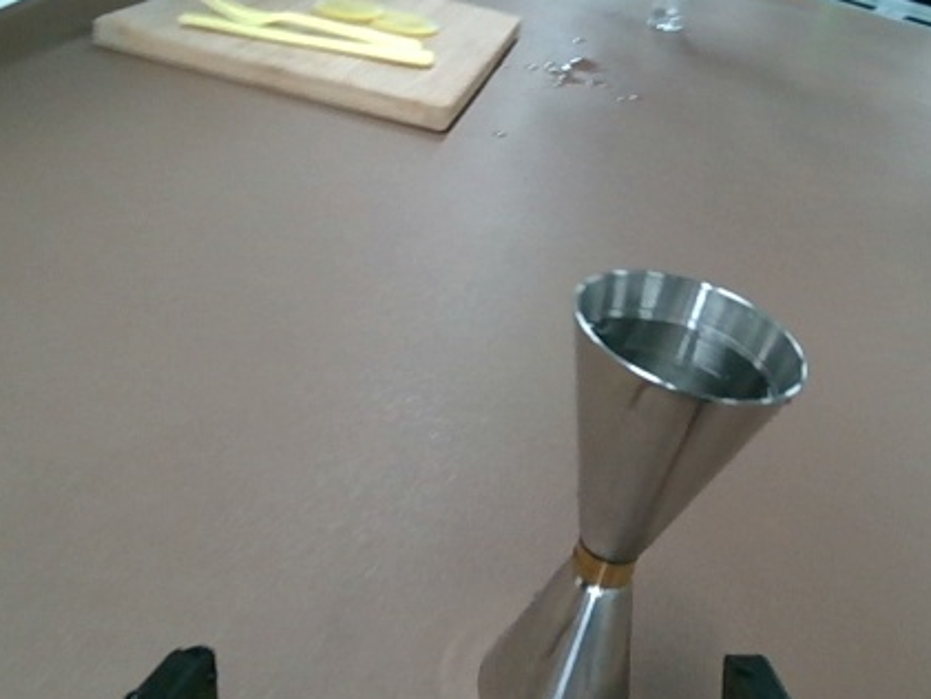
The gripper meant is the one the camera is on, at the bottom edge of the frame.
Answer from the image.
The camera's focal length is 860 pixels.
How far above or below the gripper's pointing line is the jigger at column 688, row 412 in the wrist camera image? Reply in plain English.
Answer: Seen from the wrist camera, the jigger sits off the gripper axis vertically, at 51 millimeters up.
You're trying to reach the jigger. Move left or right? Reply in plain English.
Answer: With respect to the fingers, the jigger is located on the right.
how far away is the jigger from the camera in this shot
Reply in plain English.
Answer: The camera is separated from the jigger by 154 millimeters.
